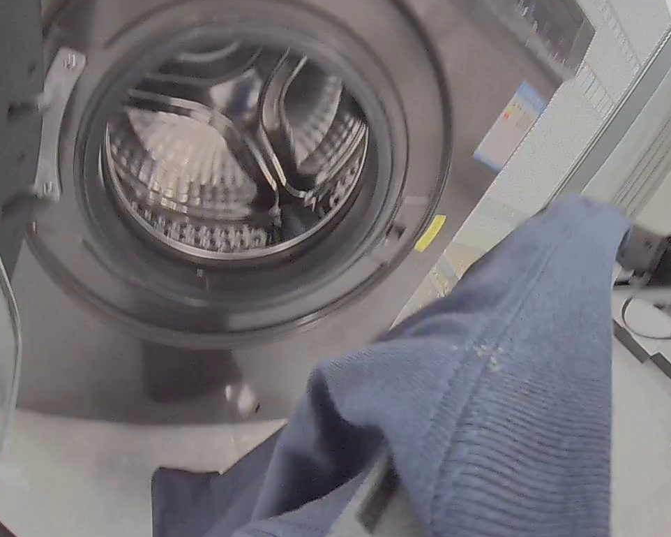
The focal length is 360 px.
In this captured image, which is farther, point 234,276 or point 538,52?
point 234,276

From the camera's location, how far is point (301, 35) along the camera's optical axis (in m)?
0.271

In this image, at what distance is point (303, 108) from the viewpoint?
0.618 metres

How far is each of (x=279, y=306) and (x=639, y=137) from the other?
1940 millimetres

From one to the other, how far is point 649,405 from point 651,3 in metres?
2.139

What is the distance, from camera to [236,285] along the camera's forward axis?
0.467 m

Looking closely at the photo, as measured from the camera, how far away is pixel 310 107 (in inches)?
24.60

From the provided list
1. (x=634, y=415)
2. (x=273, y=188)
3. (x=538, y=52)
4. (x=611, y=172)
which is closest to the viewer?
(x=538, y=52)

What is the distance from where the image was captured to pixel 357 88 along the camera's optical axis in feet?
1.031

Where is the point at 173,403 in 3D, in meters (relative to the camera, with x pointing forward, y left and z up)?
(0.560, 0.256, -0.208)

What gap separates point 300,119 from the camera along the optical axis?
629 millimetres

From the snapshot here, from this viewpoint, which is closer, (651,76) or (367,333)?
(367,333)

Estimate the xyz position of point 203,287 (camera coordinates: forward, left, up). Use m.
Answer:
(0.444, 0.158, -0.024)

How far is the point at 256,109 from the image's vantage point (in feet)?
1.902

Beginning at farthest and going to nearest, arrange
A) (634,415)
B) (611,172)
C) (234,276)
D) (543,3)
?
(611,172) → (634,415) → (234,276) → (543,3)

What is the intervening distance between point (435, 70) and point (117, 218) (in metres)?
0.372

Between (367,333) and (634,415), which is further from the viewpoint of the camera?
(634,415)

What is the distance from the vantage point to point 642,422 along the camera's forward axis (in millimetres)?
1216

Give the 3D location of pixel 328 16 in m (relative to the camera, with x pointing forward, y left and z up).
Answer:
(0.269, 0.018, 0.210)

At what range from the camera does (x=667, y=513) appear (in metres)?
0.786

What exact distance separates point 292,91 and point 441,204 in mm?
330

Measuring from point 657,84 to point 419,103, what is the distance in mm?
2002

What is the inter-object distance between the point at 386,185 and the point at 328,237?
0.118 metres
